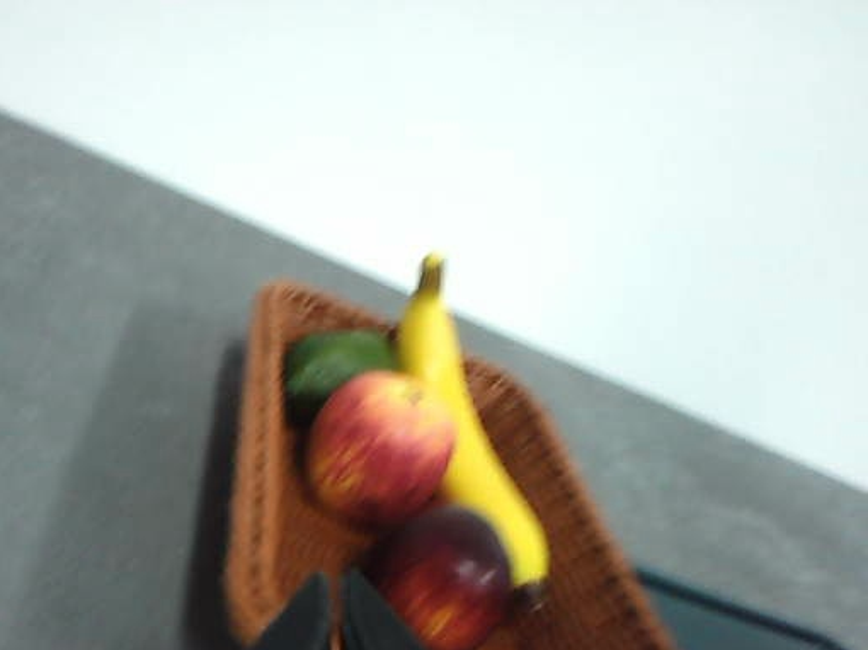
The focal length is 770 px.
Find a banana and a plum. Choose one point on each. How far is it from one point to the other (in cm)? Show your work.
Banana: pixel (468, 443), depth ≈ 41.5 cm
Plum: pixel (443, 581), depth ≈ 29.6 cm
Difference in the image plane ≈ 5.6 cm
Depth difference = 41.5 - 29.6 = 11.9 cm
Distance = √(difference in the image plane² + depth difference²) = √(5.6² + 11.9²) = 13.2 cm
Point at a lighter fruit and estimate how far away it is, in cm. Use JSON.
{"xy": [378, 446], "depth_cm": 35.0}
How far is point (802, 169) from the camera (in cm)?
72.8
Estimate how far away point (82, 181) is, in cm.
61.9
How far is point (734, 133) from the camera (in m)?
0.704
